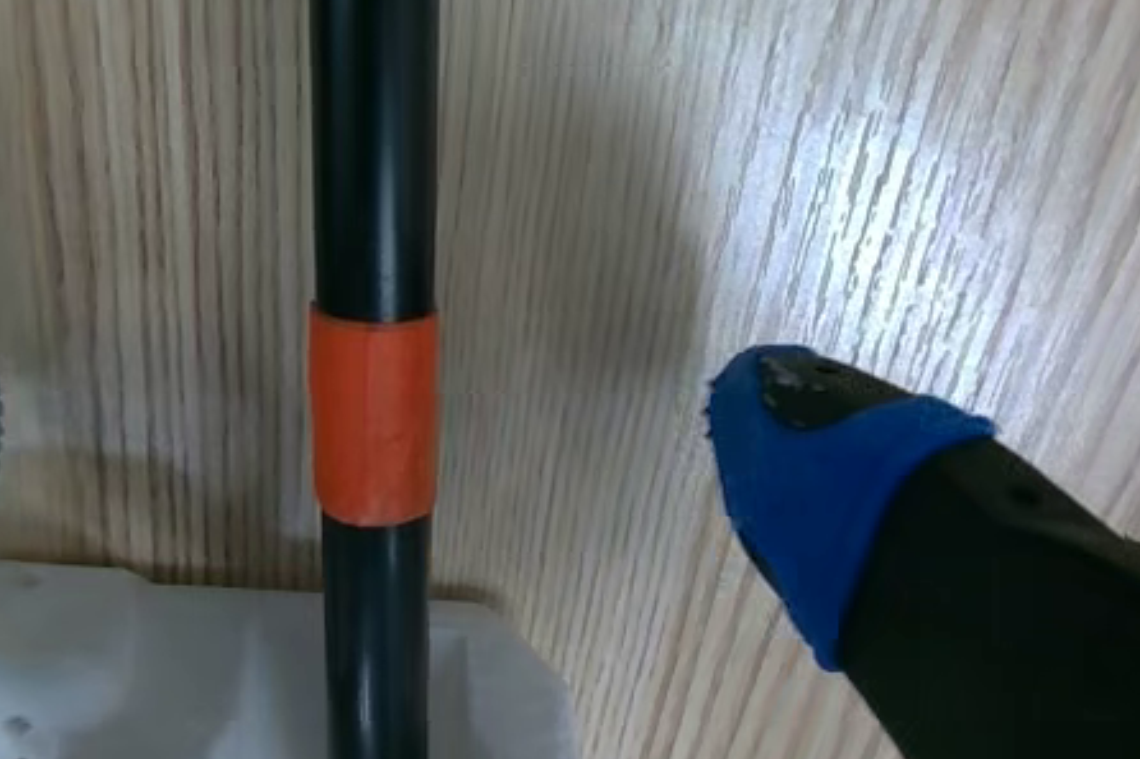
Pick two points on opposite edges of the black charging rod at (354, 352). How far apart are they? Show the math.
Physical size ≈ 1.2 cm
Edges: (310, 352), (435, 352)
Size in the image = 435 - 310 = 125 px
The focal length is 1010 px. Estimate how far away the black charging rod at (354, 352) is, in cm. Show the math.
Depth = focal length * physical size / size in the image = 1010 * 1.2 / 125 = 9.7 cm
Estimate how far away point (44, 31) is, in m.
0.109
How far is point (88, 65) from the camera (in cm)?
11.1
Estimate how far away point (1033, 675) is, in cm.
7.0
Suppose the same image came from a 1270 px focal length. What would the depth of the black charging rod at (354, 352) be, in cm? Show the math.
Depth = focal length * physical size / size in the image = 1270 * 1.2 / 125 = 12.2 cm
